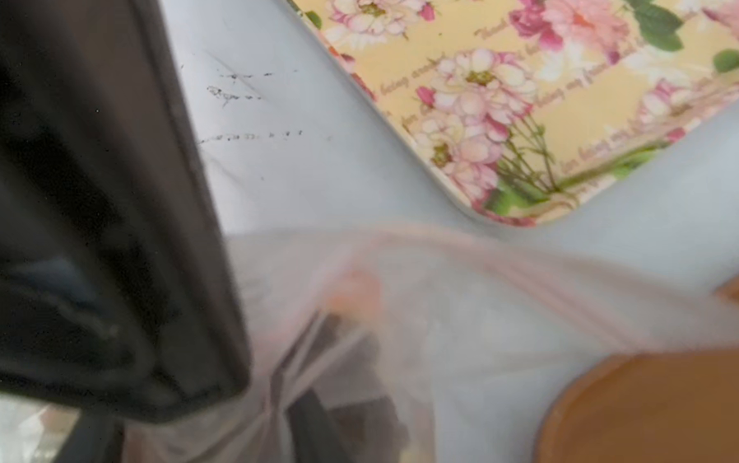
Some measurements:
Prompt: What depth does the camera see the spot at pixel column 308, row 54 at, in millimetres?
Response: Roughly 228 mm.

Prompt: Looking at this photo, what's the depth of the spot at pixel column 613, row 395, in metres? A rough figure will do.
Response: 0.20 m, roughly.

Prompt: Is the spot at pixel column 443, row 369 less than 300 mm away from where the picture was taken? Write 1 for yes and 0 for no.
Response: 1

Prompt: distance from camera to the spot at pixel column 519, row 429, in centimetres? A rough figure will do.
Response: About 19 cm from the camera.

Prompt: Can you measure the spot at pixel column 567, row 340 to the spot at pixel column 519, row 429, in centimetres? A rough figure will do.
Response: Roughly 3 cm.

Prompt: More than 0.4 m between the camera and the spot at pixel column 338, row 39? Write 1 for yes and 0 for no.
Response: 0

